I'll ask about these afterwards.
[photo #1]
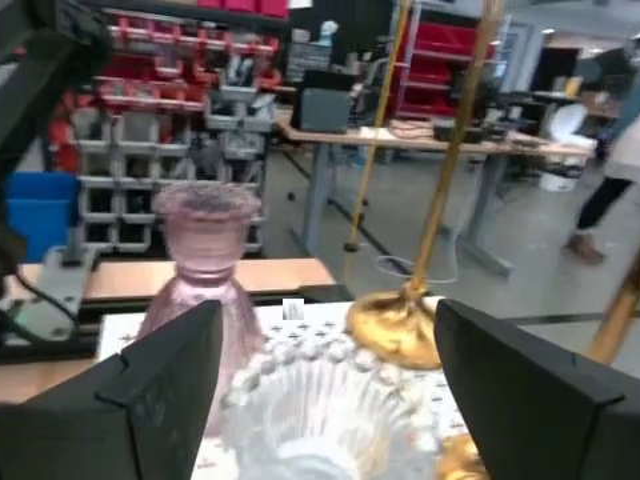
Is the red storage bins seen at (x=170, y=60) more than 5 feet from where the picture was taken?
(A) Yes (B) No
A
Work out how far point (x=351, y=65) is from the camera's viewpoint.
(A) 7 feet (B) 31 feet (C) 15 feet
C
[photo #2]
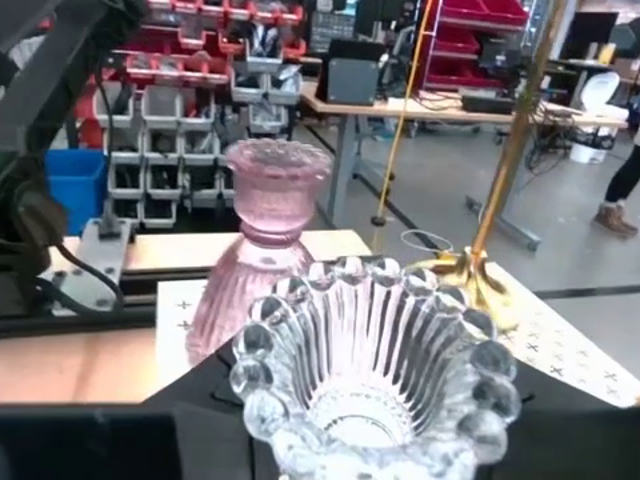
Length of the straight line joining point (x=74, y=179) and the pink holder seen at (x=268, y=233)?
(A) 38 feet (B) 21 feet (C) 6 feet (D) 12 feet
C
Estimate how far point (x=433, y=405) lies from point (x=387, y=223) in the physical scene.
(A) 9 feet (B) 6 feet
A
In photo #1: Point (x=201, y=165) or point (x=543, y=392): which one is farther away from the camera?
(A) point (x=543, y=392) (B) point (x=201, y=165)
B
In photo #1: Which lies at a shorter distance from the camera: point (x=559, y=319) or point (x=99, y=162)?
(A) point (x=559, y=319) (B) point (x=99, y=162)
B
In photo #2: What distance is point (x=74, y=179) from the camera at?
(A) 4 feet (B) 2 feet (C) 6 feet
C
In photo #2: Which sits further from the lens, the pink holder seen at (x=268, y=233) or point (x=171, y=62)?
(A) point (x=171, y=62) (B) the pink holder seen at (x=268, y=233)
A
